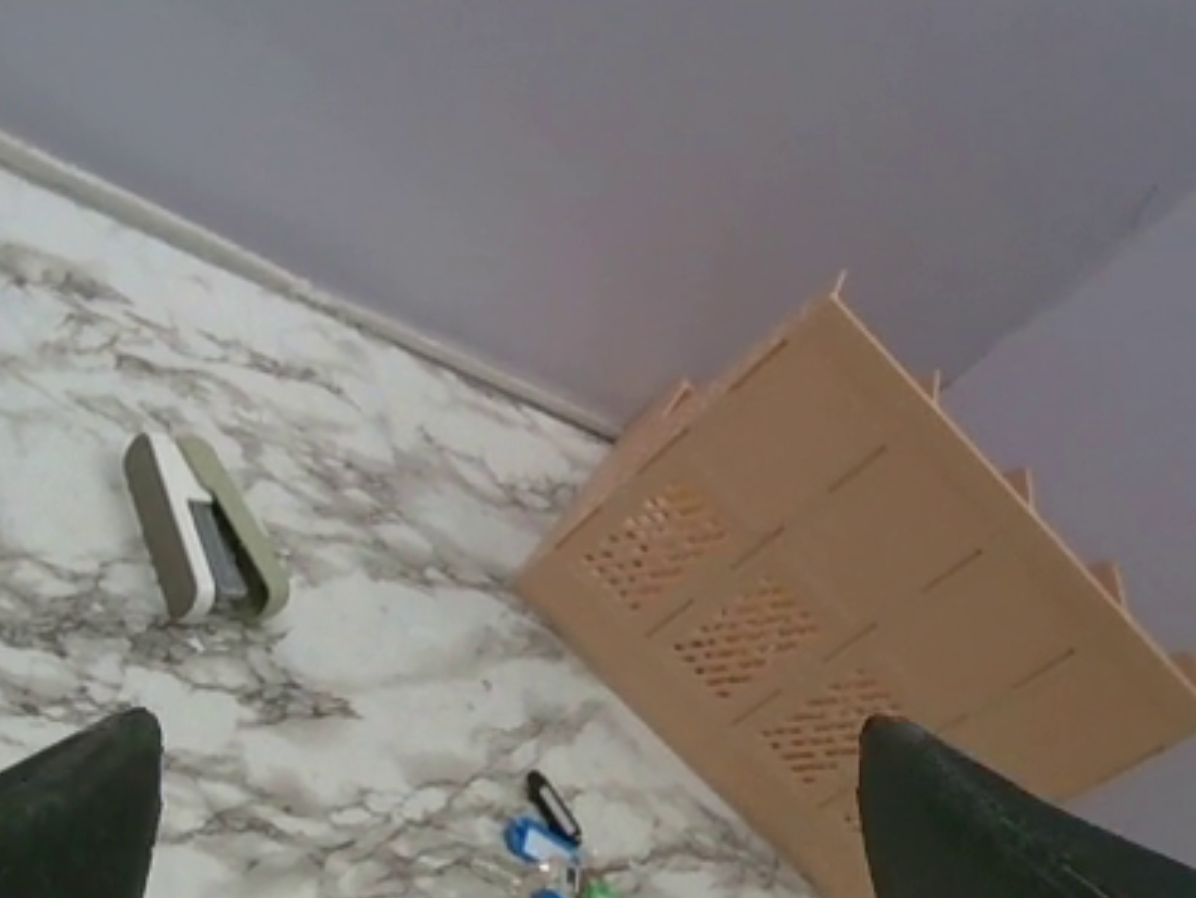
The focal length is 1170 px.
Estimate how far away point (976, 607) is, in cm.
66.2
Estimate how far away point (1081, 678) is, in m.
0.662
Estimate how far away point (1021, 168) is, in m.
0.888
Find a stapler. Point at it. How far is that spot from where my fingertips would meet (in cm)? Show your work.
Where the fingertips would meet: pixel (508, 741), depth ≈ 14.9 cm
Stapler: pixel (216, 565), depth ≈ 56.1 cm
Ahead = object depth − fingertip depth = 56.1 − 14.9 = 41.2 cm
Right of the fingertips ≈ -15.9 cm
Down from the fingertips ≈ -3.2 cm
Distance = √(ahead² + right² + down²) = √(41.2² + (-15.9)² + (-3.2)²) = 44.3 cm
